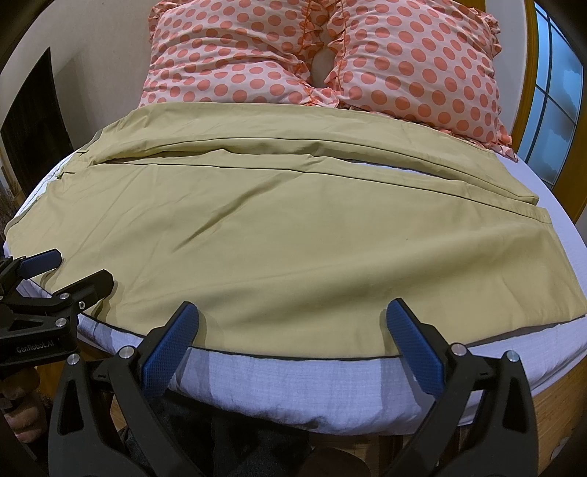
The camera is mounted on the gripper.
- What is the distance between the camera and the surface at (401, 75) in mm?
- 286 millimetres
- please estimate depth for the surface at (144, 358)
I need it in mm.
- 60 millimetres
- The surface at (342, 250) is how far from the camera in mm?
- 144 millimetres
